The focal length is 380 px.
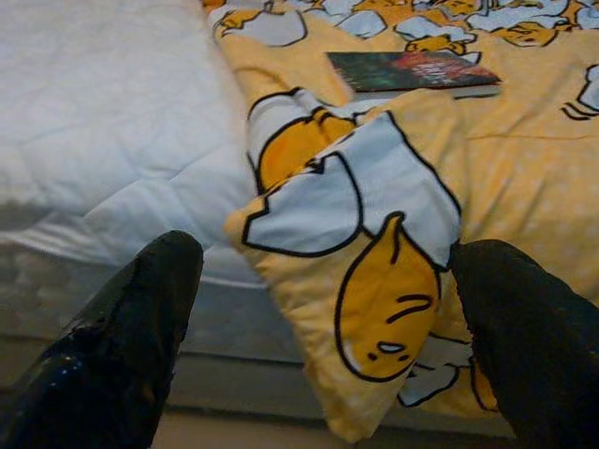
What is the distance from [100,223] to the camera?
40.9 centimetres

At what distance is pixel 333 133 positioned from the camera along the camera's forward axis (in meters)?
0.377

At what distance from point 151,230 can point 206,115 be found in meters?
0.157

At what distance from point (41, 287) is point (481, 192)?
1.695 ft

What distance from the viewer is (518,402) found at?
0.072 m

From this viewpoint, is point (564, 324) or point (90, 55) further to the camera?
point (90, 55)

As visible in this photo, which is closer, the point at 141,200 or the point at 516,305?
the point at 516,305

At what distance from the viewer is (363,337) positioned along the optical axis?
1.141ft

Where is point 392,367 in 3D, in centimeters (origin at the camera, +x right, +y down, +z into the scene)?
(8.6, 13.2, 35.2)

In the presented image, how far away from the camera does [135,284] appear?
7.2cm

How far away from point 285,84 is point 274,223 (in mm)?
166

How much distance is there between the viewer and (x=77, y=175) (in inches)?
16.32

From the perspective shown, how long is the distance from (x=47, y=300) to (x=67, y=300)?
0.030 metres

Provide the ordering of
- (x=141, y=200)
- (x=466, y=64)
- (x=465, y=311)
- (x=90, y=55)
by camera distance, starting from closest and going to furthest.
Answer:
(x=465, y=311) < (x=141, y=200) < (x=466, y=64) < (x=90, y=55)

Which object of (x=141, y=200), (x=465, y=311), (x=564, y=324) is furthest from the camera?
(x=141, y=200)

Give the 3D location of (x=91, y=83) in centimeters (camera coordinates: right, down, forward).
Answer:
(-29.2, -19.7, 53.1)

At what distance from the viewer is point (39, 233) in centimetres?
42.0

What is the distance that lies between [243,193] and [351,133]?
0.123 metres

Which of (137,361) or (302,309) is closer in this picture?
(137,361)

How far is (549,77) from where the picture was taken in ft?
1.613

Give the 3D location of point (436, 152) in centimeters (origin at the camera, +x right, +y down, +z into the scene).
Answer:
(13.1, -6.8, 36.2)

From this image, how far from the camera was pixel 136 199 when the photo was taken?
1.333 ft

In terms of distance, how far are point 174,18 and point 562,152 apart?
0.690 m
